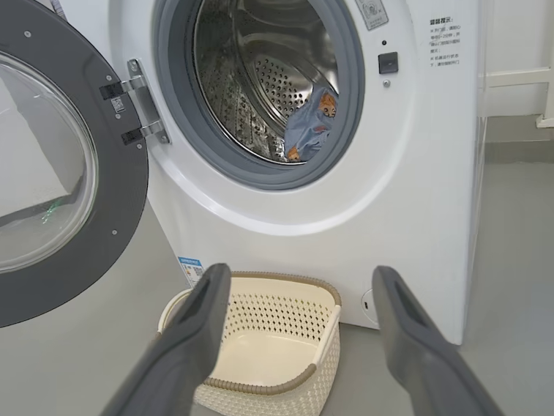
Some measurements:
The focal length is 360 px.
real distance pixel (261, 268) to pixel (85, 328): 19.1 inches
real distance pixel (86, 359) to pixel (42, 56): 23.3 inches
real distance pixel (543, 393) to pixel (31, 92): 30.1 inches
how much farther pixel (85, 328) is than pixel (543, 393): 15.1 inches
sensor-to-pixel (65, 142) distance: 19.5 inches
